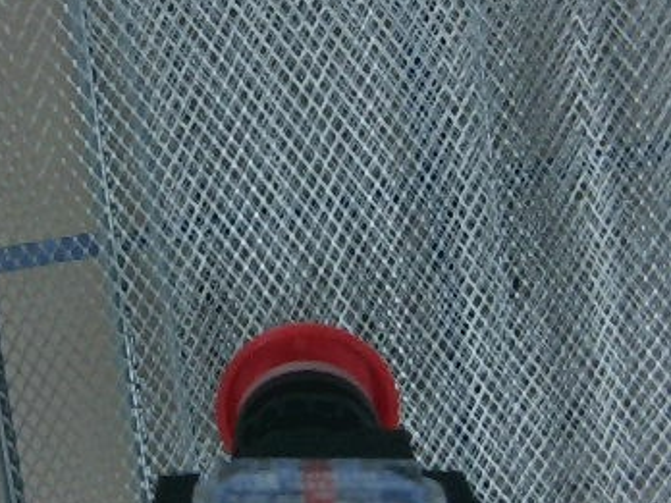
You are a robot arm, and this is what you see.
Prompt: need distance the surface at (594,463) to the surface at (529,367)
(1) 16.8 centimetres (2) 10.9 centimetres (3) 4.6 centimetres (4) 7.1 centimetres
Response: (3)

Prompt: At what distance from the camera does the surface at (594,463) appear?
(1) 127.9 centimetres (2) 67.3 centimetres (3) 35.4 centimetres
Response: (3)

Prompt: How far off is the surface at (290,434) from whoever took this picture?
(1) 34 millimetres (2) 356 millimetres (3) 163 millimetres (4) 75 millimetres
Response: (3)

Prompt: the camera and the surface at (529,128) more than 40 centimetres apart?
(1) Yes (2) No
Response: (2)

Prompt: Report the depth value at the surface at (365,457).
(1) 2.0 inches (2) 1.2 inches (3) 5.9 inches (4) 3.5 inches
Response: (3)

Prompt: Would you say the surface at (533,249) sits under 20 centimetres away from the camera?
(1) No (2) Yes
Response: (1)

